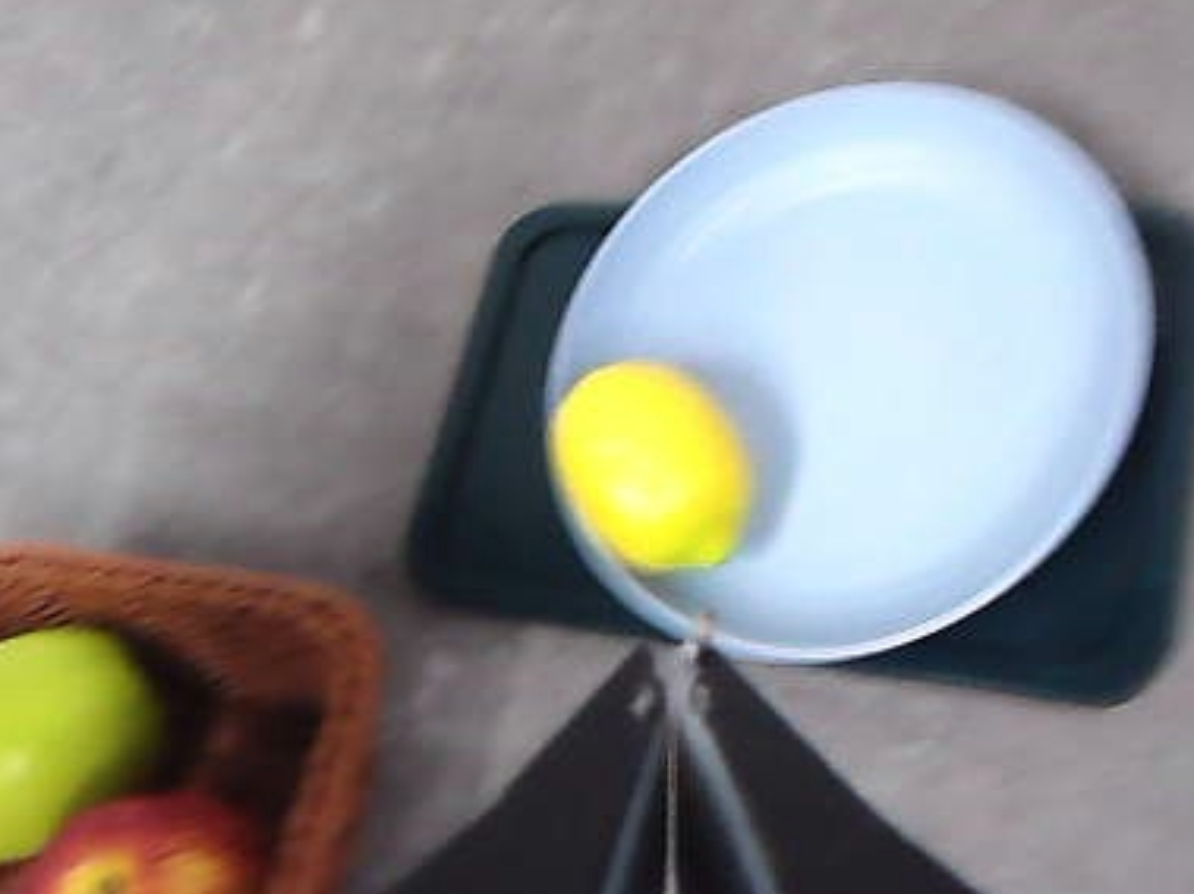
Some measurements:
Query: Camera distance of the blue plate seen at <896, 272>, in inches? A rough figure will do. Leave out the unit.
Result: 19
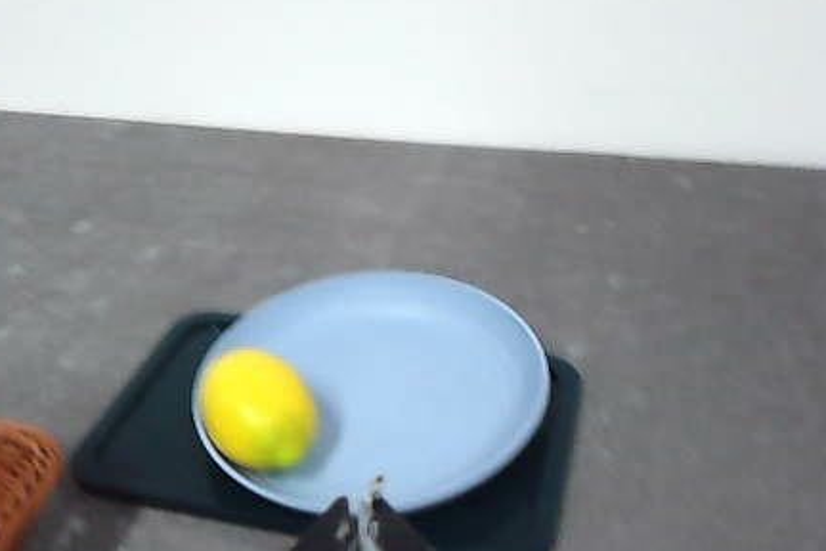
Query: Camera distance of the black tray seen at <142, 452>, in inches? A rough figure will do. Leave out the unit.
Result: 19
